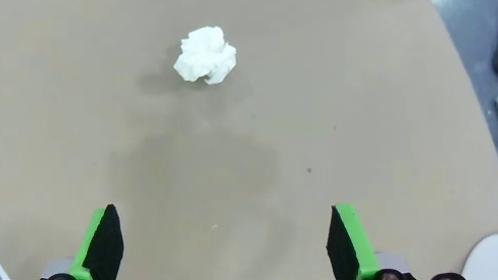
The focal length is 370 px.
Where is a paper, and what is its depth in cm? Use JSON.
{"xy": [206, 56], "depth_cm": 33.0}
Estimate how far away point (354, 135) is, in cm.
38.7
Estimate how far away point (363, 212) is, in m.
0.386
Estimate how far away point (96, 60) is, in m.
0.349
